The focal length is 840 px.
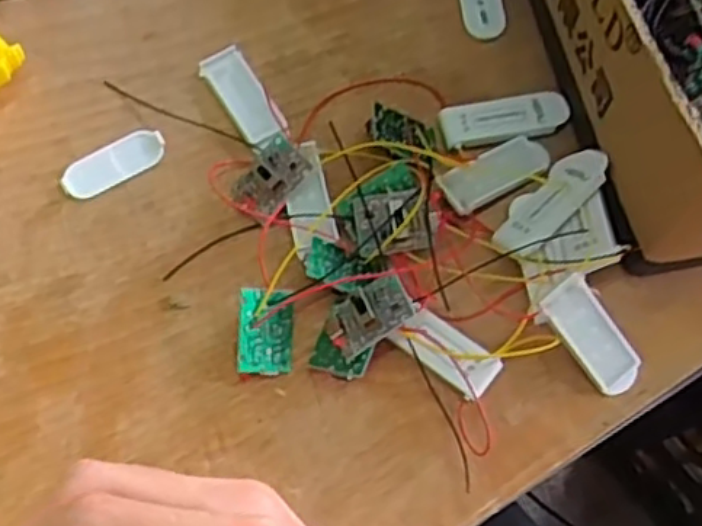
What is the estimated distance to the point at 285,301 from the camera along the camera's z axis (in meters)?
0.35

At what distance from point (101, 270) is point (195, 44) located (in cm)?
12.4

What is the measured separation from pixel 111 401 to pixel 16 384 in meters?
0.04

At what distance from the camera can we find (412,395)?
35.6 centimetres

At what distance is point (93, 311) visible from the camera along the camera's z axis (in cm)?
35.9

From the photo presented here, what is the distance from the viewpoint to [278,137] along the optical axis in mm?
384

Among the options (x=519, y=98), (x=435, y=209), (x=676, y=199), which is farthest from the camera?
(x=519, y=98)

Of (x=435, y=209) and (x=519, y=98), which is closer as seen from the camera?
(x=435, y=209)

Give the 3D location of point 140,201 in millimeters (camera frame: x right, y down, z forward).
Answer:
(-97, -28, 380)

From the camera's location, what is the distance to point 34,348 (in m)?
0.35

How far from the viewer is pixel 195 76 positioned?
40.6cm

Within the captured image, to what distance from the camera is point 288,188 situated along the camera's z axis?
1.235 ft

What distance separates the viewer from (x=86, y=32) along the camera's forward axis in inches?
16.27

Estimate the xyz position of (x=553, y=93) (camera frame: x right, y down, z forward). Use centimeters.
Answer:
(9.2, -7.8, 40.9)

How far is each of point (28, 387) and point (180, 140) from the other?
134mm

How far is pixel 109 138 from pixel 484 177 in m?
0.17

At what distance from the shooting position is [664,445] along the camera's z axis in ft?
3.25

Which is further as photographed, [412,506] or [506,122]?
[506,122]

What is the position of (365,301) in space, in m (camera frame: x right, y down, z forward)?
(0.005, 0.016, 0.342)

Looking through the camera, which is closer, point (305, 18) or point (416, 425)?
point (416, 425)

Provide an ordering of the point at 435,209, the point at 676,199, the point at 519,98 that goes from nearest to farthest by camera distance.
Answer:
1. the point at 676,199
2. the point at 435,209
3. the point at 519,98

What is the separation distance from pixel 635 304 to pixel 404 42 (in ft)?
0.54

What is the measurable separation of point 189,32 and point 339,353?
182 millimetres
